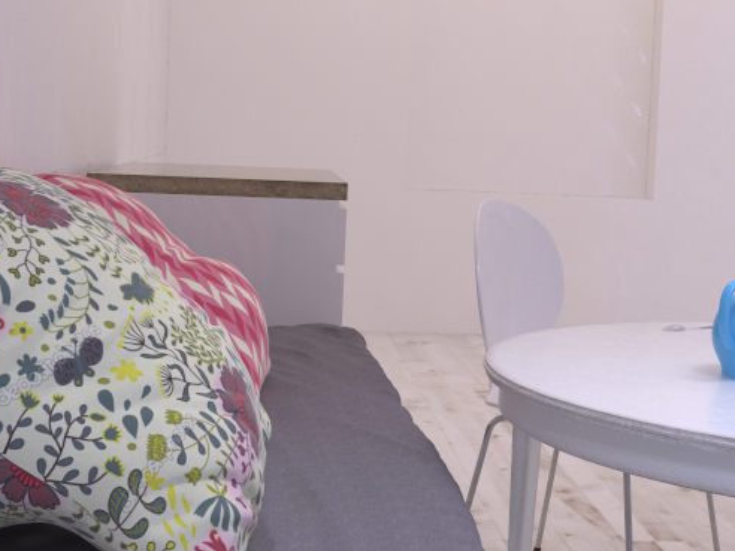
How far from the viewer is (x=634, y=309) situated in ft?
21.5

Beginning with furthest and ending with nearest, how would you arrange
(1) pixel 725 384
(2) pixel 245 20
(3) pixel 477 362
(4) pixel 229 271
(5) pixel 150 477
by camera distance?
(2) pixel 245 20 → (3) pixel 477 362 → (4) pixel 229 271 → (1) pixel 725 384 → (5) pixel 150 477

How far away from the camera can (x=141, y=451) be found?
1394mm

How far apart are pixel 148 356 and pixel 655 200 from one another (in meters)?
5.31

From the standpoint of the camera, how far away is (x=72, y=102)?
10.9 ft

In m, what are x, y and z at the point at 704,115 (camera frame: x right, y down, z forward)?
(1.67, -0.79, 6.47)

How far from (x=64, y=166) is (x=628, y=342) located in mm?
1570

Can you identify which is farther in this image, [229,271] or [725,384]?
[229,271]

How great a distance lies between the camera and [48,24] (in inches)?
115

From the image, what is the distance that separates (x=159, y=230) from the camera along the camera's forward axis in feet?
7.27

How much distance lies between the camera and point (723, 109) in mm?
6472

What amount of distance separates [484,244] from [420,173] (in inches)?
148

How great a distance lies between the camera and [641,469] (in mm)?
1701

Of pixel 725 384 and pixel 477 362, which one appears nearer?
pixel 725 384

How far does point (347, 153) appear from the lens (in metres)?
6.36

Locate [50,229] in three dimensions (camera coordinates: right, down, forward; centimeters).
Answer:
(-36, -5, 150)

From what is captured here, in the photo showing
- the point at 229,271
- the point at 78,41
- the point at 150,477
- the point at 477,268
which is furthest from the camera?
the point at 78,41

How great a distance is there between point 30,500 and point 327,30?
16.8ft

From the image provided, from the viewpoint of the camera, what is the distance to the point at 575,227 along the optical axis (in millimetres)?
6481

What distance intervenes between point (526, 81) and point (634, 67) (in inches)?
21.7

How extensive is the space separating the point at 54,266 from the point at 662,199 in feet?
17.6

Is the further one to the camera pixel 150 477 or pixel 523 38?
pixel 523 38

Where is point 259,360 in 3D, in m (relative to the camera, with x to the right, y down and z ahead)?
(-0.18, 0.14, 2.20)
